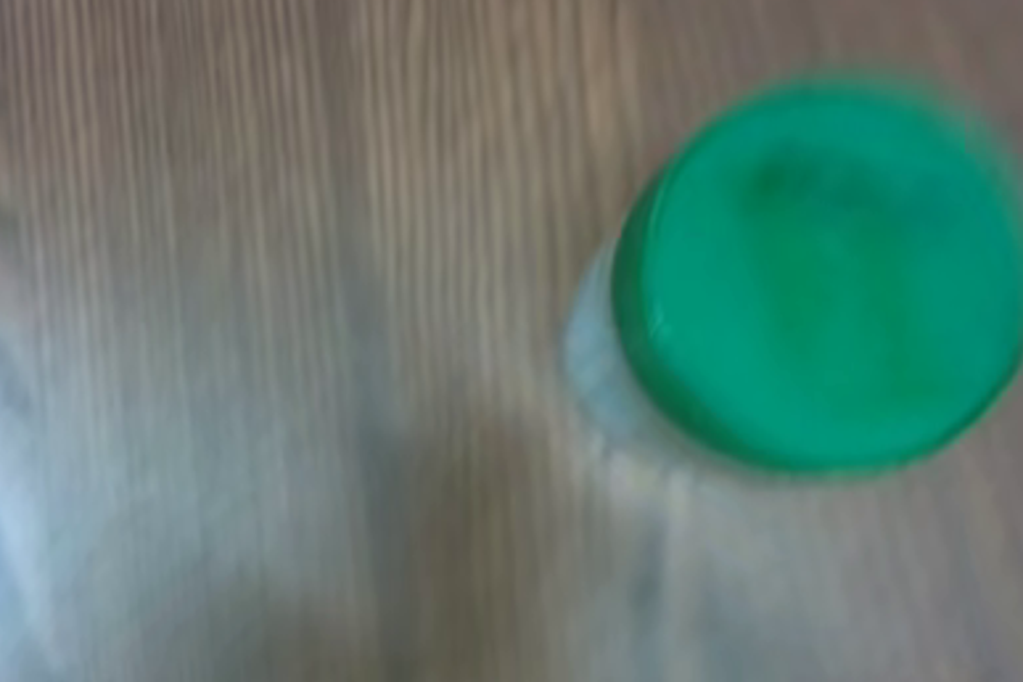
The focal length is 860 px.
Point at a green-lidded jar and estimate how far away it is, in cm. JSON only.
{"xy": [807, 315], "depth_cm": 13.7}
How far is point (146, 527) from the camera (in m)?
0.219
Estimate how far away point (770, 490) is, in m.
0.220
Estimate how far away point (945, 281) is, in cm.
13.7
